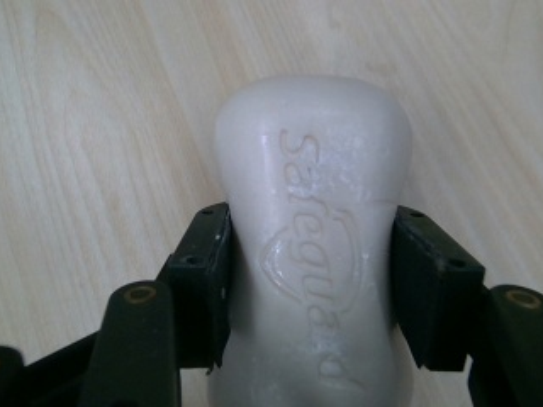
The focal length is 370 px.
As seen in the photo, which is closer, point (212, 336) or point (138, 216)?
point (212, 336)

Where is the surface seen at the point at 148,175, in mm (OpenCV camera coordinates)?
(-47, -11, 141)

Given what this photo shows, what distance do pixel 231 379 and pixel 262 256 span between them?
2.6cm

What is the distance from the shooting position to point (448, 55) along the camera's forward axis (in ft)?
0.50

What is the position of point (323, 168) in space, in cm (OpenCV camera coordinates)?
(1.0, -0.7, 7.5)

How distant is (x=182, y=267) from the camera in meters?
0.07

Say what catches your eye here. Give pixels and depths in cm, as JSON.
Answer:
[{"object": "soap bar", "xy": [311, 211], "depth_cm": 7.3}]

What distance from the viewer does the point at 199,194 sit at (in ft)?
0.46

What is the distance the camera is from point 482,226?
14.4 centimetres

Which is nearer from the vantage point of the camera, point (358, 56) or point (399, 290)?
point (399, 290)

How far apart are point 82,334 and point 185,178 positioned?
0.07 m

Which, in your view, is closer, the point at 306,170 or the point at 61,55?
the point at 306,170

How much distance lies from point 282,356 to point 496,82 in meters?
0.15

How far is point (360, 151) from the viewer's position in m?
0.08

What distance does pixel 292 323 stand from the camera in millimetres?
69

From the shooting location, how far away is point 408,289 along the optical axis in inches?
2.98

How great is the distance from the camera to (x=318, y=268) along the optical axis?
7.1cm
